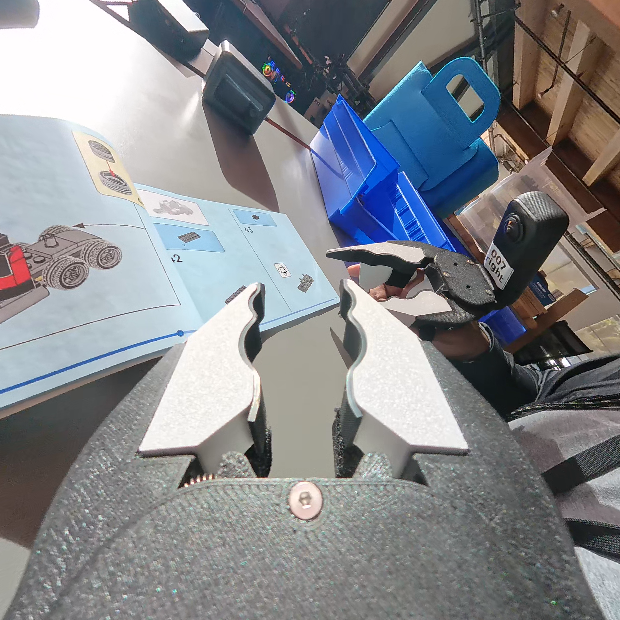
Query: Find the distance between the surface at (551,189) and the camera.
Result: 1515 mm
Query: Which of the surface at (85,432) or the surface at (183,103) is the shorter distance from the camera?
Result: the surface at (85,432)
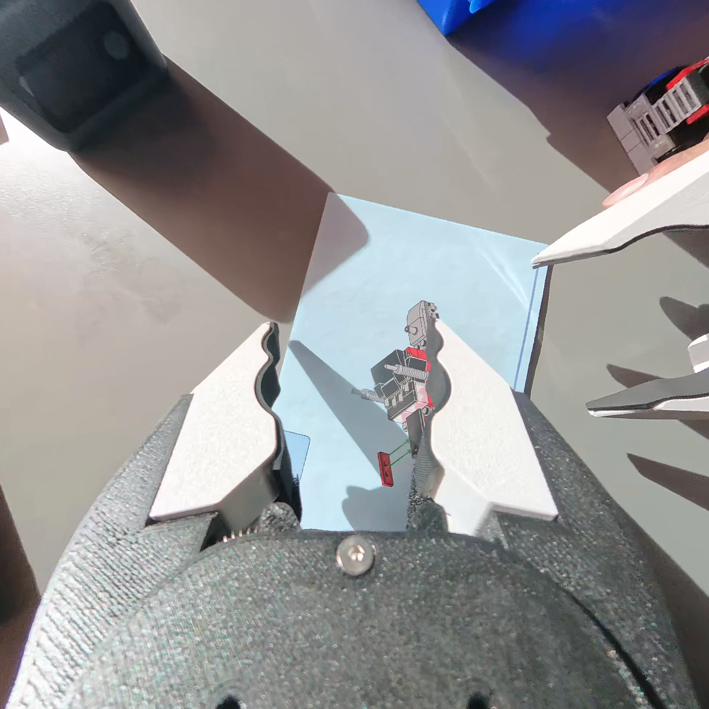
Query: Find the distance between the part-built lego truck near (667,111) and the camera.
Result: 146 mm
